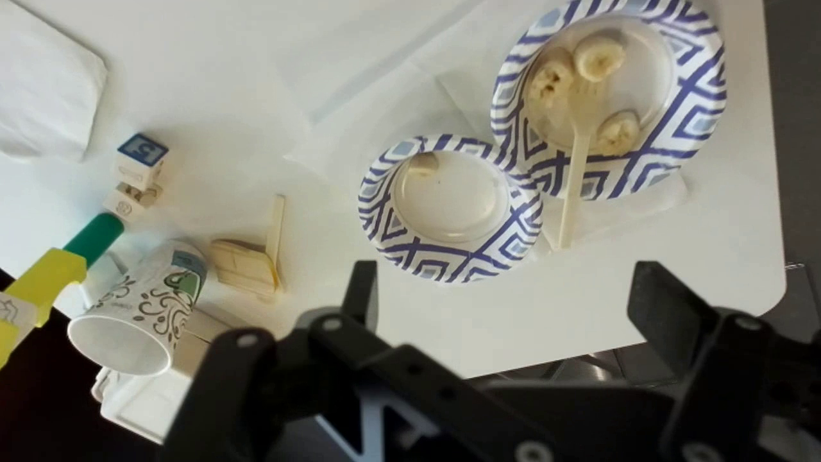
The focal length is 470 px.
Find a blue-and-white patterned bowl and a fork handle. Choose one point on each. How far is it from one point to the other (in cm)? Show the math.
Blue-and-white patterned bowl: at (446, 262), depth ≈ 43.3 cm
Fork handle: at (582, 138), depth ≈ 34.0 cm
Gap across the image ≈ 13.3 cm
Depth gap = 43.3 - 34.0 = 9.3 cm
Straight-line distance = sqrt(gap across the image^2 + depth gap^2) = sqrt(13.3^2 + 9.3^2) = 16.2 cm
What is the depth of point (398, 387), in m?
0.087
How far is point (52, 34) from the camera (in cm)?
35.9
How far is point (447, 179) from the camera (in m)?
0.399
